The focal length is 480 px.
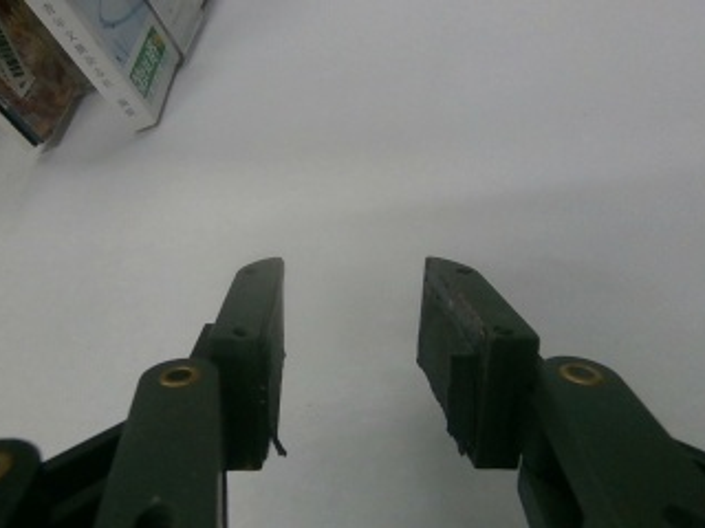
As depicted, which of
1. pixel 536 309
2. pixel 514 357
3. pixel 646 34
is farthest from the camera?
pixel 646 34

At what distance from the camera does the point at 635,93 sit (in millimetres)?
167

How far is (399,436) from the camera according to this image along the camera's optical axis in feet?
0.42

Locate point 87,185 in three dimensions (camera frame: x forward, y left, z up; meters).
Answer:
(0.241, 0.140, 0.042)

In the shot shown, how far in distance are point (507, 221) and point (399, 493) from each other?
87 millimetres

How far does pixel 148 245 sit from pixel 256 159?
0.06m

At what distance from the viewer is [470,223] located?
0.518 feet

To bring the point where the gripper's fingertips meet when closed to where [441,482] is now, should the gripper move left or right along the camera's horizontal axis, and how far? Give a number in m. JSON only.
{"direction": "right", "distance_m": 0.023}

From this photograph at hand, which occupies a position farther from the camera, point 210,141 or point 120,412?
point 210,141

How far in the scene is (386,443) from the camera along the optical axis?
0.13 meters

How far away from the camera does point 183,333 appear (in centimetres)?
16.8

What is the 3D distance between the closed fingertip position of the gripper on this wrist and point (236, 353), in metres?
0.04

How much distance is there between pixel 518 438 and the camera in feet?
0.25

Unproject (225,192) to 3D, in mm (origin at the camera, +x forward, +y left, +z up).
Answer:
(203, 55, 31)

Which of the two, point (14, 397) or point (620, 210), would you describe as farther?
point (14, 397)

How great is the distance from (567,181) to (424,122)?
0.06 m

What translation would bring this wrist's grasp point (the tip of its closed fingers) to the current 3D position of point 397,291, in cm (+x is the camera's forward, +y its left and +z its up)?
(3.9, -1.5, -0.2)

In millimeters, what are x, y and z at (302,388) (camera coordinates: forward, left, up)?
(143, 15, -37)

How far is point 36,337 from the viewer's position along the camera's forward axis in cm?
19.1

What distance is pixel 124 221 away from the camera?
8.45 inches

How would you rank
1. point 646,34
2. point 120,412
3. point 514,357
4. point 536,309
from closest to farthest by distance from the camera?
point 514,357 → point 536,309 → point 120,412 → point 646,34

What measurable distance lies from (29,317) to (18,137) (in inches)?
5.01

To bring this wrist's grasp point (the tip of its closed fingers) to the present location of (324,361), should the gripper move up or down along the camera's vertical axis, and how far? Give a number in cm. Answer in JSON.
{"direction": "down", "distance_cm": 2.3}

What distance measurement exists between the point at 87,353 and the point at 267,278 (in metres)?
0.12

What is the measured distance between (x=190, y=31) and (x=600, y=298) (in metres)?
0.27

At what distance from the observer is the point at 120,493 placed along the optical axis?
0.05m
